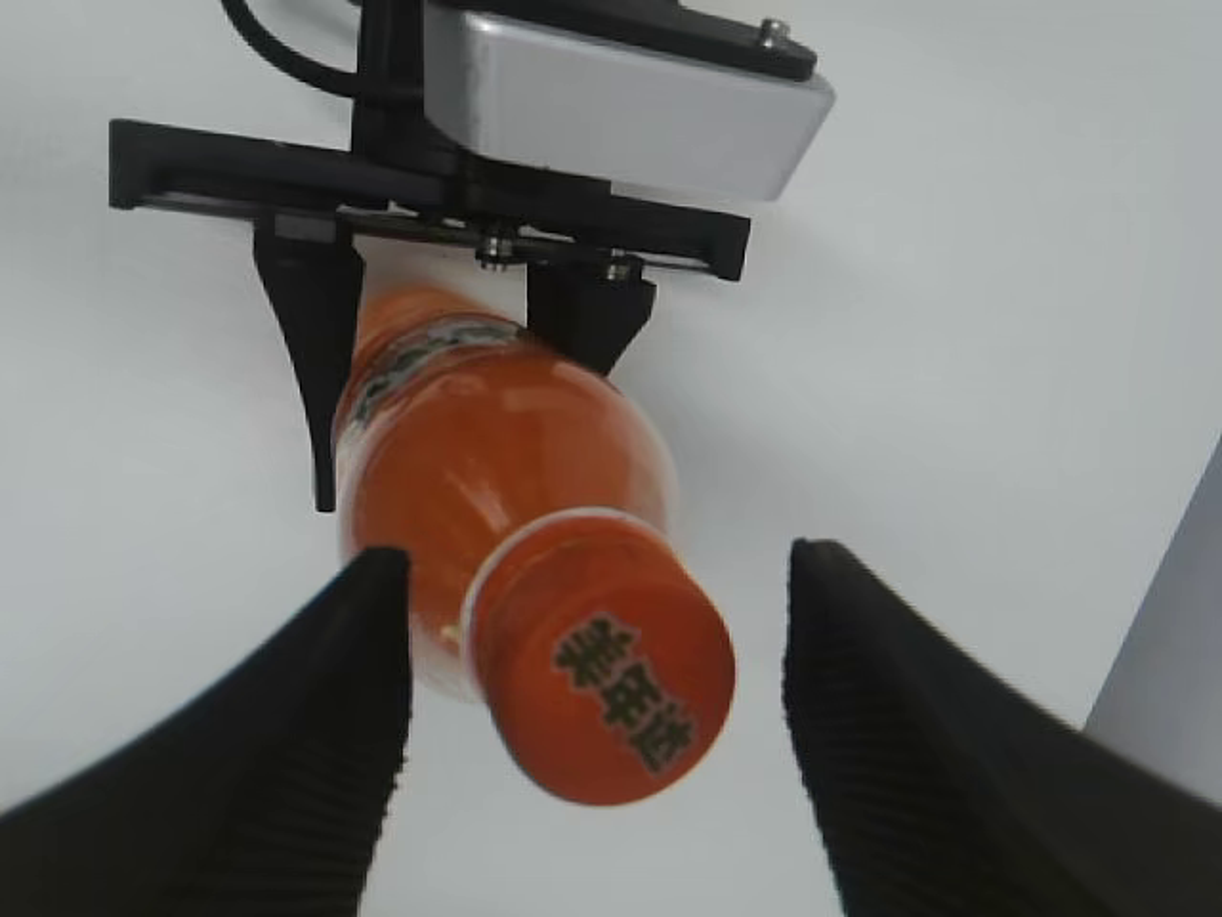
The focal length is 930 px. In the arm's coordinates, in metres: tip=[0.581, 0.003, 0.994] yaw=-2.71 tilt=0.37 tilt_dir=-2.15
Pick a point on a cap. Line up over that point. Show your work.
Cap: pixel (615, 684)
Spot straight below the gripper: (606, 619)
Offset right in the image ≈ -0.004 m
Offset up in the image ≈ -0.001 m
Image right, in the arm's axes = (cos(yaw), sin(yaw)) = (cos(-2.71), sin(-2.71)) = (-0.908, -0.418)
Image up, in the arm's axes = (-sin(yaw), cos(yaw)) = (0.418, -0.908)
Move = offset right · image right + offset up · image up = -0.004 · (-0.908, -0.418) + (-0.001) · (0.418, -0.908) = (0.003, 0.003) m
Target = tip + move = (0.581, 0.003) + (0.003, 0.003) = (0.584, 0.006) m
Length of the move = √(0.003² + 0.003²) = 0.004 m
Lined up before moving (within 0.02 m)? 0.004 < 0.02, so yes
